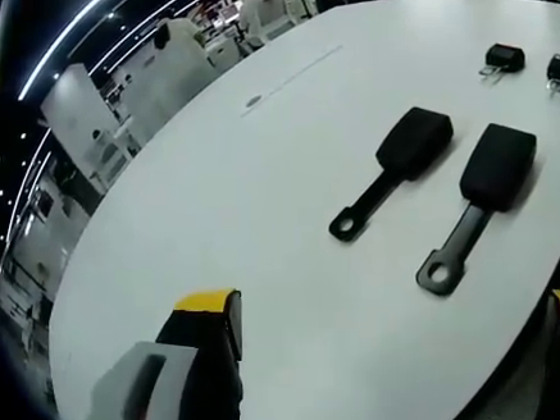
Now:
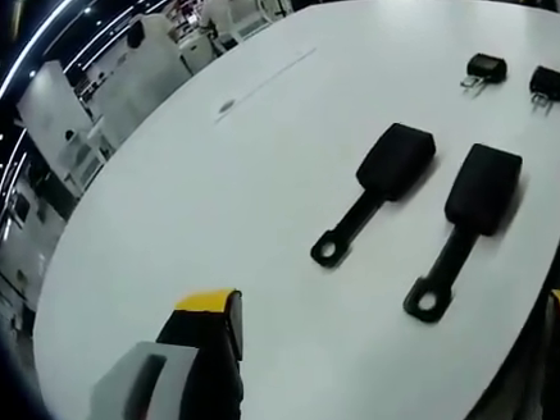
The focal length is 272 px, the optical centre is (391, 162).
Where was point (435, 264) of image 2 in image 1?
[449, 238]
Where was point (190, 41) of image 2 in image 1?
[217, 44]
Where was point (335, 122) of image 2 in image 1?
[357, 111]
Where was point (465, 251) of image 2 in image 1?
[480, 227]
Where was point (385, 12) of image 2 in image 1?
[407, 9]
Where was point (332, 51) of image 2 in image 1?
[356, 48]
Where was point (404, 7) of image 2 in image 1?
[425, 4]
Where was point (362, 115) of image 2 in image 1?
[383, 104]
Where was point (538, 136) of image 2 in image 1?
[556, 120]
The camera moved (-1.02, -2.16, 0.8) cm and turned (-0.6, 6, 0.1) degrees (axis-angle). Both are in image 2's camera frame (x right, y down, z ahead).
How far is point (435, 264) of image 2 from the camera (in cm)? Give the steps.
Match in image 1: (449, 238)
Lens distortion: too large to triangulate
Depth ≈ 19.9 cm
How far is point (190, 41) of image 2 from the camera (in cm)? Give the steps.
Match in image 1: (217, 44)
Lens distortion: too large to triangulate
Depth ≈ 209.1 cm
